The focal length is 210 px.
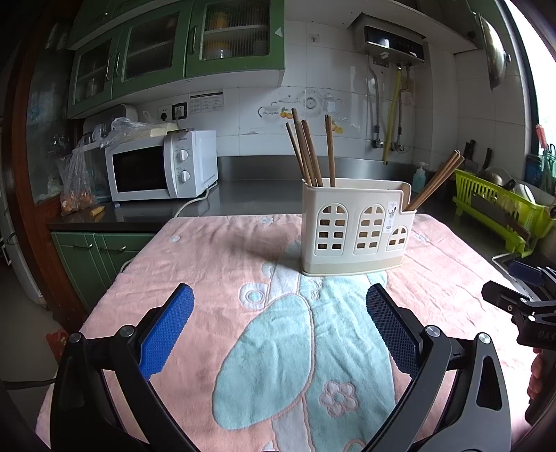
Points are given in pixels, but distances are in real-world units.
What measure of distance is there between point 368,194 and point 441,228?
398 millimetres

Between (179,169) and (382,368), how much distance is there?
773mm

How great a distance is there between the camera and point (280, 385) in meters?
0.168

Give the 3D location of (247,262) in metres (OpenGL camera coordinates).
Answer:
(-0.057, -0.065, -0.368)

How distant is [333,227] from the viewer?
30.2cm

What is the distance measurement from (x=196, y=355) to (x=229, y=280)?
0.141m

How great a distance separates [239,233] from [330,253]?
22.5cm

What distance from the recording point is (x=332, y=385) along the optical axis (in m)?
0.166

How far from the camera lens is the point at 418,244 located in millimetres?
418

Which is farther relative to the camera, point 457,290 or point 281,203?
point 281,203

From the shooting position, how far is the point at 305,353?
0.204 m

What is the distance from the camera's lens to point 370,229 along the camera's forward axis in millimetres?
305

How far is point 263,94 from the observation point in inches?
35.78

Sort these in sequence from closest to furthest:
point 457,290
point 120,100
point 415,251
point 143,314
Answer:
point 143,314, point 457,290, point 415,251, point 120,100

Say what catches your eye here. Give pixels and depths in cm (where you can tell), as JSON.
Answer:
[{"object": "cream plastic utensil holder", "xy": [354, 226], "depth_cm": 30.1}, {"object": "green dish rack", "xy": [500, 209]}, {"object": "white microwave", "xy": [160, 167], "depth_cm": 67.7}]

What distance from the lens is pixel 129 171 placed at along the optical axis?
2.232ft

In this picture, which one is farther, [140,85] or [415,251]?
[140,85]

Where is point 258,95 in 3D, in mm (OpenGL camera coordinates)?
(-109, 634, -909)
